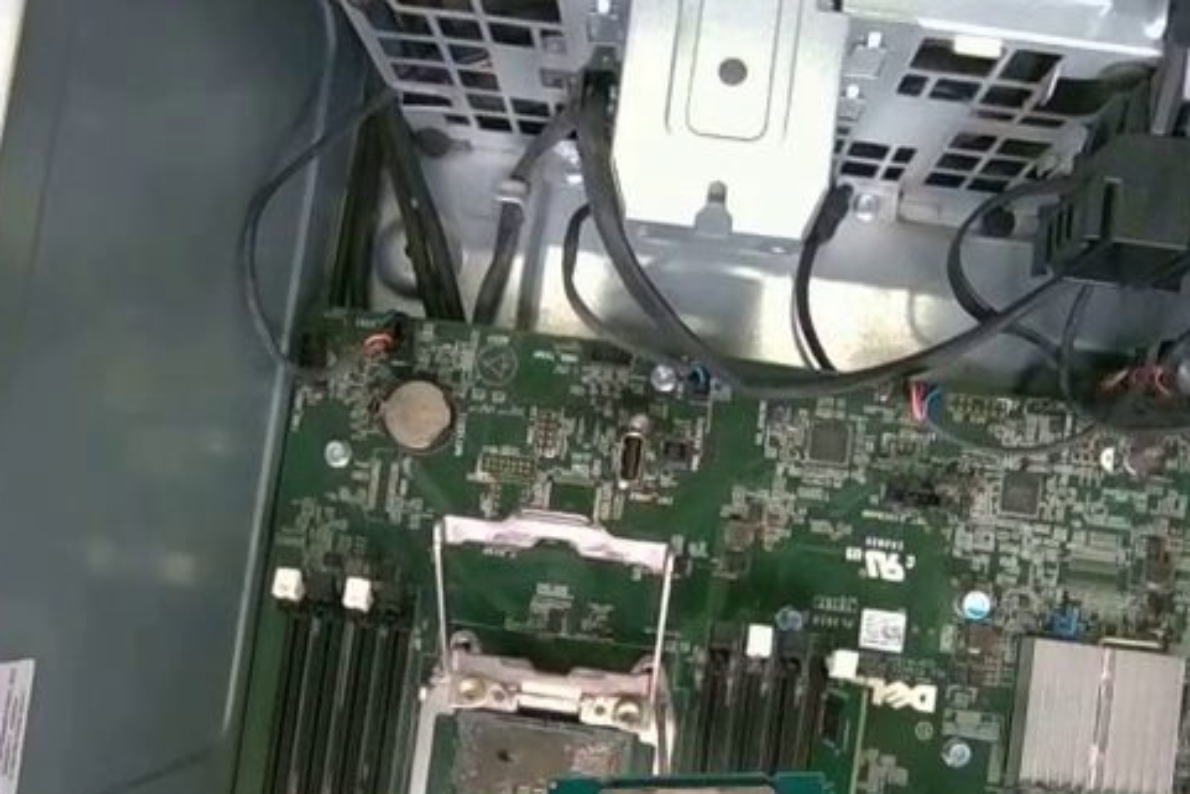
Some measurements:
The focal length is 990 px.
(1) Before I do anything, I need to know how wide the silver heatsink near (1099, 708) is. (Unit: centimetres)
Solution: About 4.6 cm across.
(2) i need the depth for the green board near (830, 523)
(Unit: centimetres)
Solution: Approximately 29.2 cm.
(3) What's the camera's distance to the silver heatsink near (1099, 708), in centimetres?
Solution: I'd estimate 27.8 cm.
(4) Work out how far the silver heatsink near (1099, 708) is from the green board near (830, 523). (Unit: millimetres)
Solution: The distance is about 92 mm.
